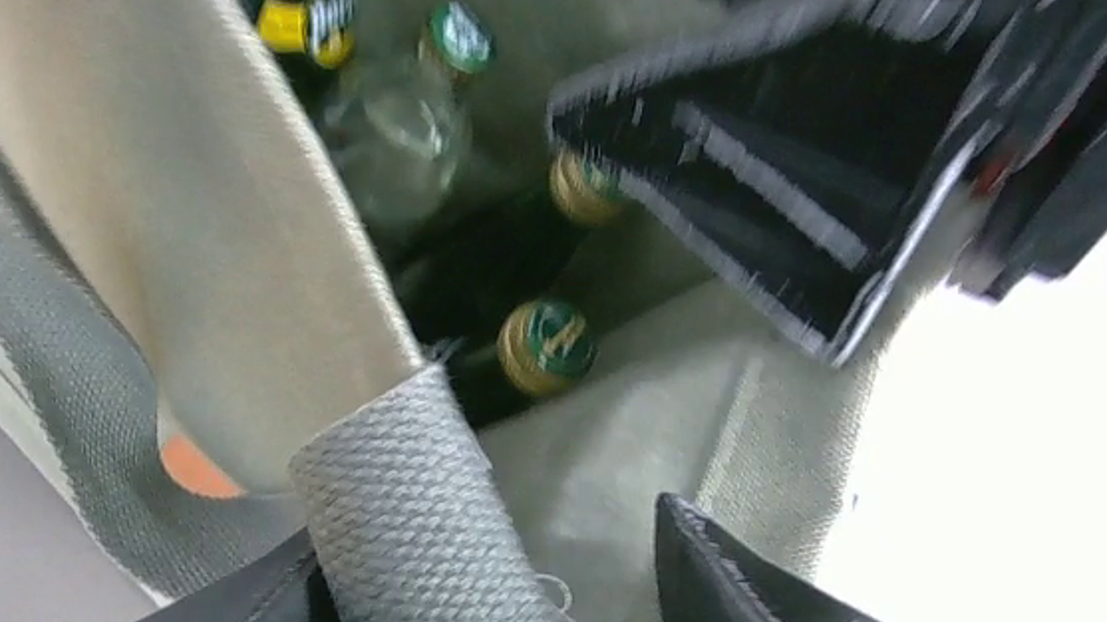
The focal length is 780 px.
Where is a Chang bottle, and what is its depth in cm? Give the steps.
Location: (392, 126)
Edge pixels: (351, 70), (458, 161)
Apparent size = sqrt((458 - 351)^2 + (161 - 70)^2) = 140 px
Actual size: about 5.2 cm
Distance from the camera = focal length * actual size / apparent size = 780 * 5.2 / 140 = 29.0 cm
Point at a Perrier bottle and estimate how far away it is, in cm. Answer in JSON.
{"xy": [499, 259], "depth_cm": 30.3}
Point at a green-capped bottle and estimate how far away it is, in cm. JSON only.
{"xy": [539, 354], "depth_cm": 22.8}
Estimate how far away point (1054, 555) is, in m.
0.52
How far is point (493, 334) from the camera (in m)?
0.32
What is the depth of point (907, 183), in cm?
12.4
